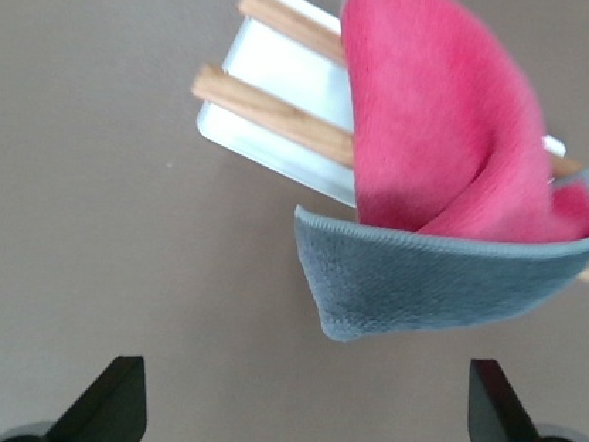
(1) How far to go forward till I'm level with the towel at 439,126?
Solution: About 83 mm.
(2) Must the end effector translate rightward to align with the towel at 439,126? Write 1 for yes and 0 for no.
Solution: 1
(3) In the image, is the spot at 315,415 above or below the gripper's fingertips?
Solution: Below.
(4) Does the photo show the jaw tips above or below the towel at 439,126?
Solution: Below.
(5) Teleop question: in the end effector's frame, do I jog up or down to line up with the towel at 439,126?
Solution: Up.
